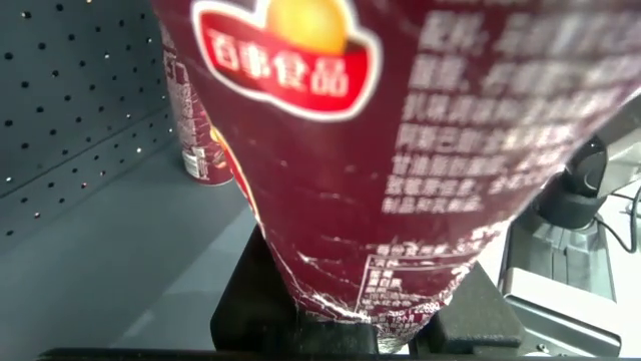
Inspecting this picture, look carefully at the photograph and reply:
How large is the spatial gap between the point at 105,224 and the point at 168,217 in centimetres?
5.8

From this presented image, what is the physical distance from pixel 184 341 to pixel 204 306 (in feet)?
0.104

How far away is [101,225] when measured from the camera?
32.2 cm

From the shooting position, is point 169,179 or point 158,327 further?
point 169,179

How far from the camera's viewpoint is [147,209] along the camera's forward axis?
34.7 centimetres

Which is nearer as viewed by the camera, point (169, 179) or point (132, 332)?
point (132, 332)

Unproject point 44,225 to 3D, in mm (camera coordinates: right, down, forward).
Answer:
(-253, 37, 299)

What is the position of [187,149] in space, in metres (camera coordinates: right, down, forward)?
(-0.147, -0.038, 0.363)

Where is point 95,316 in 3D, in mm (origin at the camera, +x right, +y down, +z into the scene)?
(-182, 107, 264)

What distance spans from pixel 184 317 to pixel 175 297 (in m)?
0.021

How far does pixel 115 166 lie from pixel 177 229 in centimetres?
9.5

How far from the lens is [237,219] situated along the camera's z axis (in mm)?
364

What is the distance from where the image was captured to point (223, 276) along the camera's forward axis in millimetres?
311

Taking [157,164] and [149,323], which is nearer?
[149,323]

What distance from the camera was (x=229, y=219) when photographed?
1.187 ft

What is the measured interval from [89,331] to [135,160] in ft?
0.605

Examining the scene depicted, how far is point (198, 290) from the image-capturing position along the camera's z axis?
29.7 centimetres

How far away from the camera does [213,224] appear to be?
1.155ft

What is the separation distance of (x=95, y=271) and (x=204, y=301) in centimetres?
10.0

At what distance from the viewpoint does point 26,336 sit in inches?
9.63

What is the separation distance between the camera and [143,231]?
32.8cm
